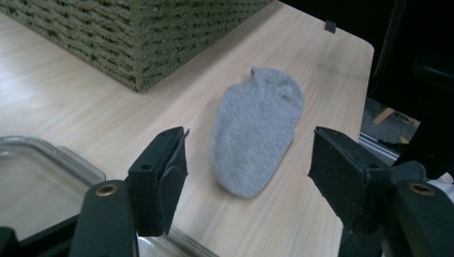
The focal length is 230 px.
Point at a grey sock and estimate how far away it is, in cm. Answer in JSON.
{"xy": [262, 104], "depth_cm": 23.6}
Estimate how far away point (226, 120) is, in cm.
19.8
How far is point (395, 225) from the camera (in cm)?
6.3
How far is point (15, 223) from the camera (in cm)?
12.8
